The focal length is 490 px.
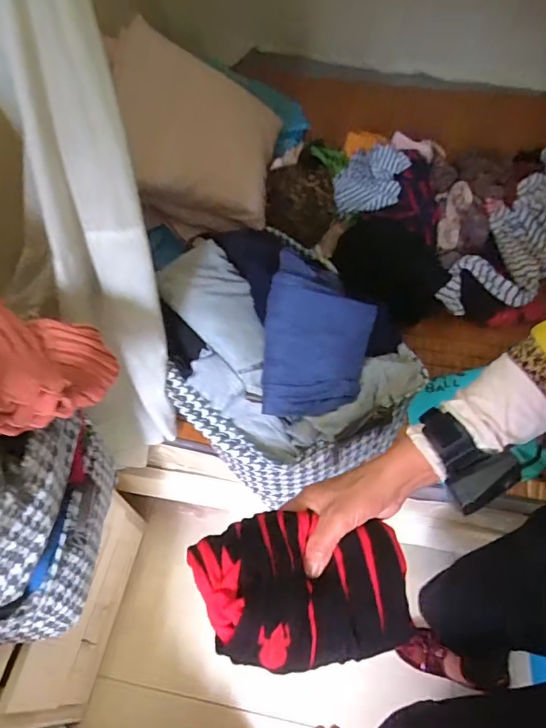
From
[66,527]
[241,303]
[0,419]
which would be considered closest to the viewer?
[0,419]

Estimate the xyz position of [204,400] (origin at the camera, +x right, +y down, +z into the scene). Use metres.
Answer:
(-0.105, 0.057, 0.756)

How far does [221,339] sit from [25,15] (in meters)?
0.424

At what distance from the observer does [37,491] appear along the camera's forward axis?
55.9 centimetres

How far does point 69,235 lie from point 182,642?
40.60 inches

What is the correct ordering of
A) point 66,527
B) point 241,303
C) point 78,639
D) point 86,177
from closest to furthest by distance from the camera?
point 86,177 → point 66,527 → point 241,303 → point 78,639

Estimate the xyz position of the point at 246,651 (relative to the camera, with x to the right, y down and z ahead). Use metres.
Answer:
(-0.023, 0.248, 0.419)

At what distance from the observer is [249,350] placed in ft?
2.431

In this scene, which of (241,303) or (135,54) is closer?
(241,303)

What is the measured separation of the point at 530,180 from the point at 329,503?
1.125m

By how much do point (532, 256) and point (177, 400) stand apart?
886mm

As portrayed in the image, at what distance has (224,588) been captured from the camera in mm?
424

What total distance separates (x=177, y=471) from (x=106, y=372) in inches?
22.32

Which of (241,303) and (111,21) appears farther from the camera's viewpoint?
(111,21)

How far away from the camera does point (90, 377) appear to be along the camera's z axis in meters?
0.544

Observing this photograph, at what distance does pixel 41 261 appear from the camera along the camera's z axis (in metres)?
0.741

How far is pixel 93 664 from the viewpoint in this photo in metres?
1.035

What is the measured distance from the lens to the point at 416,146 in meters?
1.199

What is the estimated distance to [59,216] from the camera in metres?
0.572

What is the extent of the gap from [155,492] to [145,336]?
0.582 metres

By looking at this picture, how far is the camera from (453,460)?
46.5cm

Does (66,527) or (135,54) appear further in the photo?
(135,54)

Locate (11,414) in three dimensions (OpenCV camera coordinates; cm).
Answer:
(-25.2, 4.9, 48.3)
